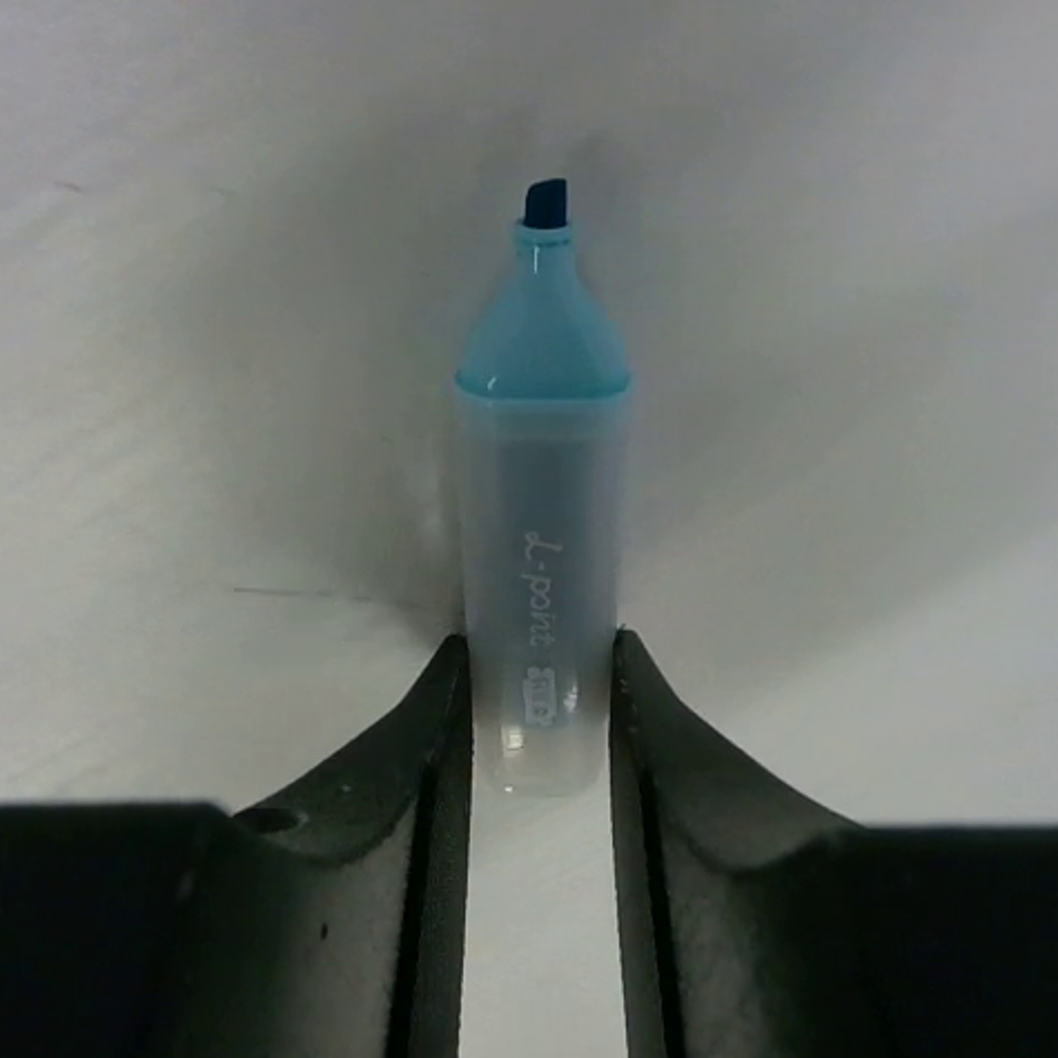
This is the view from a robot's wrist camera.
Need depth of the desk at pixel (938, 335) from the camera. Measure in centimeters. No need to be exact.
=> Its depth is about 14 centimeters.
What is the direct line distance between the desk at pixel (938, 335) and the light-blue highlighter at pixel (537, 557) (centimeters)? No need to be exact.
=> ~8 centimeters
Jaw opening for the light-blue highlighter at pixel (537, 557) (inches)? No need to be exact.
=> Best guess: 1 inch.
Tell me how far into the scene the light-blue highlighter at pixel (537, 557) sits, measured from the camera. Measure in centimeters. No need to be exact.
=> 12 centimeters from the camera.
